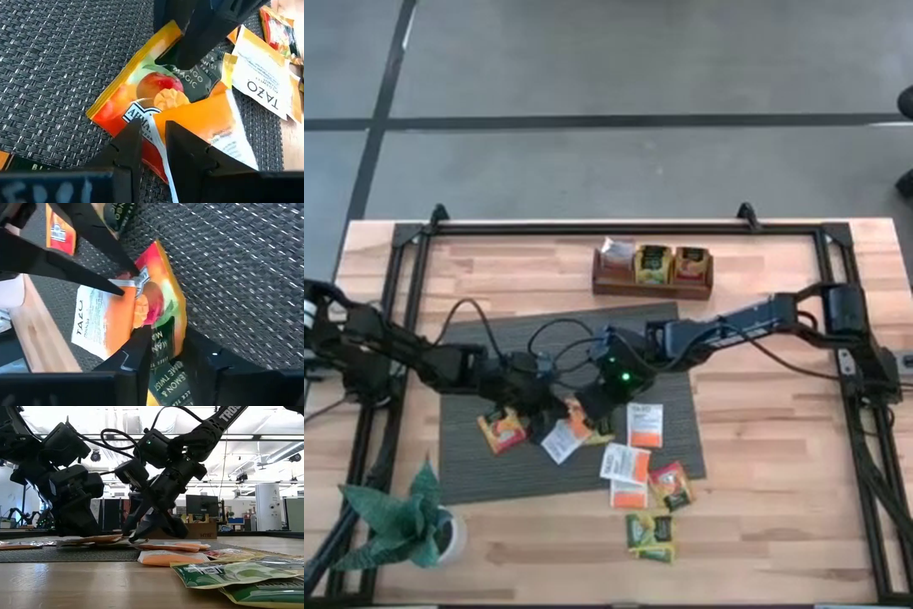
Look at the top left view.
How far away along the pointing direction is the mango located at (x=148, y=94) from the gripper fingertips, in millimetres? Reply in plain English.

Ignoring sideways offset, the mango located at (x=148, y=94) is ahead of the fingertips along the tool axis by 9 millimetres.

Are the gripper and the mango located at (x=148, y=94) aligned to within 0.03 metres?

yes

